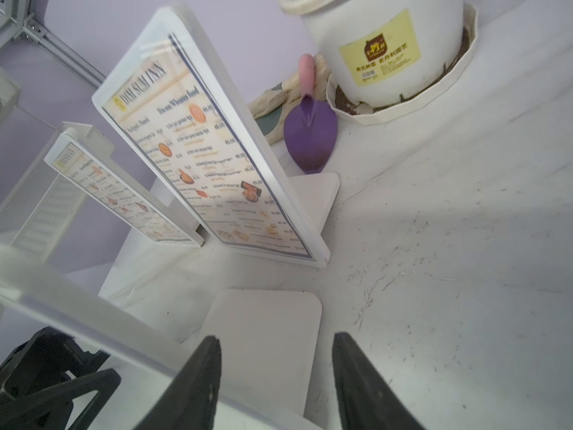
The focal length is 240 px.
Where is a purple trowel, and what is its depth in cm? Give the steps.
Position in the image: (310, 127)
Edges: (291, 110), (336, 120)
Size in the image = √((336 - 291)² + (120 - 110)²) = 46 px
Actual size ≈ 6.3 cm
Depth = focal length × actual size / size in the image = 240 × 6.3 / 46 = 32.9 cm
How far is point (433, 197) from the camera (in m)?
0.210
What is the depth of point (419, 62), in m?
0.234
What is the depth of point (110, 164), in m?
0.294
